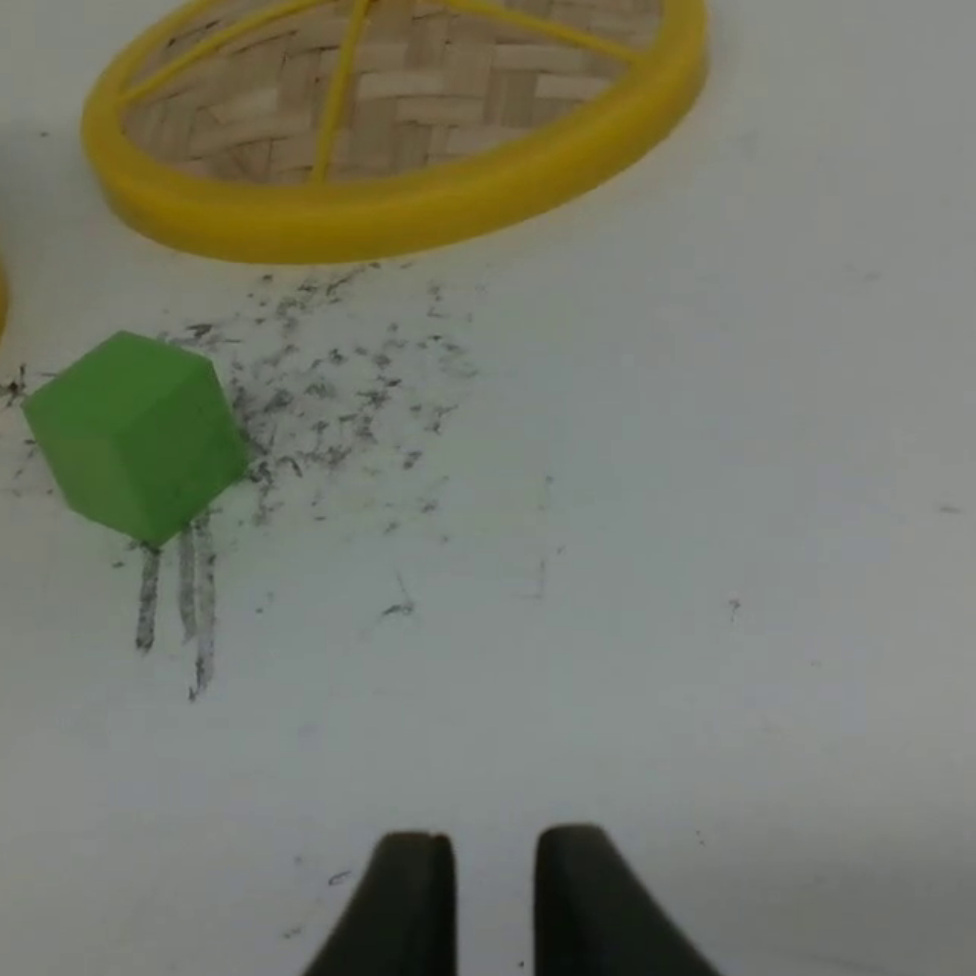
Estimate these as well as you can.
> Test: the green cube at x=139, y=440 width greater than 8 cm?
nope
